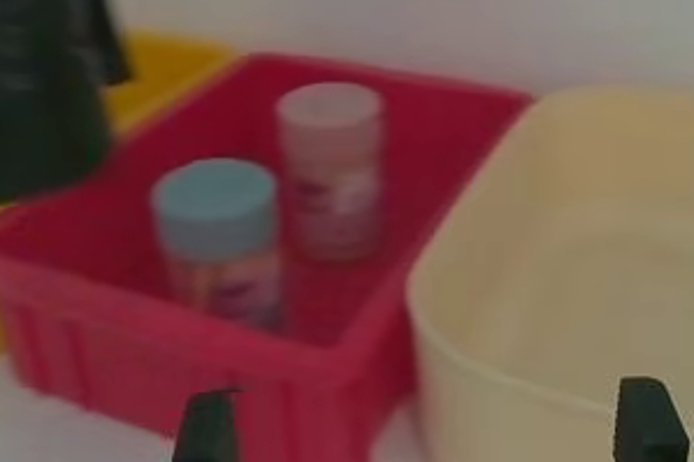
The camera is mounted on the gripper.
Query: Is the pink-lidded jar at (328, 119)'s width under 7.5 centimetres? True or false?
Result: True.
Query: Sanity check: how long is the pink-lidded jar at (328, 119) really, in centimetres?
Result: About 9.1 centimetres.
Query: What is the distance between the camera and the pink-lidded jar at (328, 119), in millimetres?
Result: About 441 millimetres.
